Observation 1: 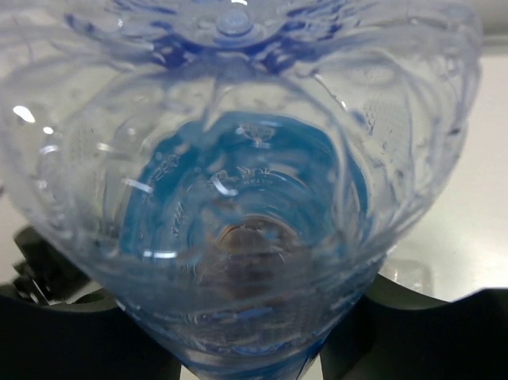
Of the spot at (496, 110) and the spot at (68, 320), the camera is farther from the spot at (496, 110).
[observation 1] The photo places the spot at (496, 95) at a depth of 444 mm.
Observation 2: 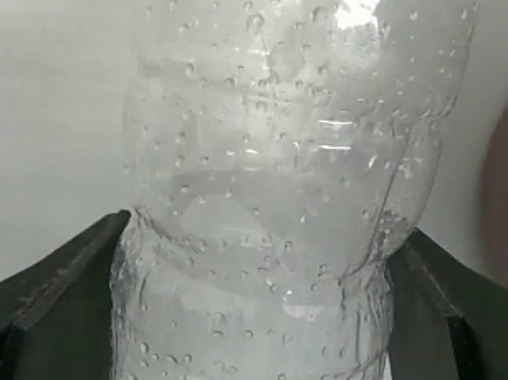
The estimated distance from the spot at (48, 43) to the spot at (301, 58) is 133 mm.
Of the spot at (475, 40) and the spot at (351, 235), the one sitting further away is the spot at (475, 40).
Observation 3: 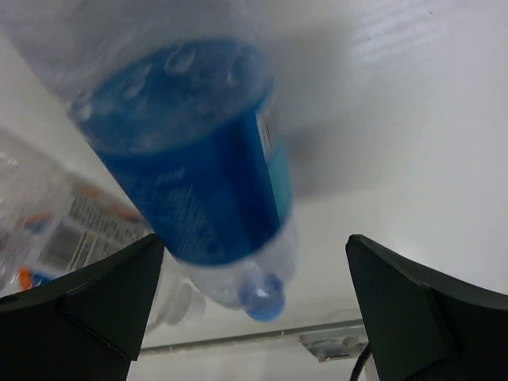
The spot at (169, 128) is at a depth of 92 mm.
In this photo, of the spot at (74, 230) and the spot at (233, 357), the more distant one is the spot at (233, 357).
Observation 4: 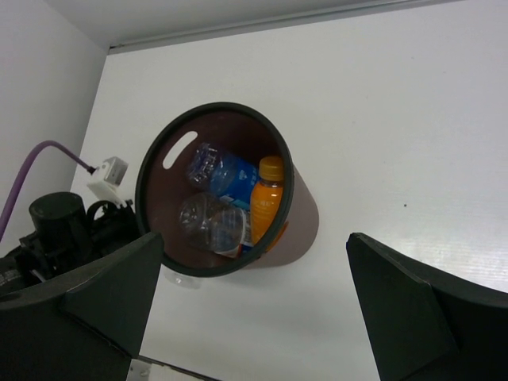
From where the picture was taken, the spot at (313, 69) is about 612 mm away.
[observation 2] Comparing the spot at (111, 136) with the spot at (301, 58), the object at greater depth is the spot at (111, 136).
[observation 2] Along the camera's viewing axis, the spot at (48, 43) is 235 mm out.
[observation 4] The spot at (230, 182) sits 407 mm from the camera.
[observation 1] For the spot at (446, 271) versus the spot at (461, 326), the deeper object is the spot at (446, 271).
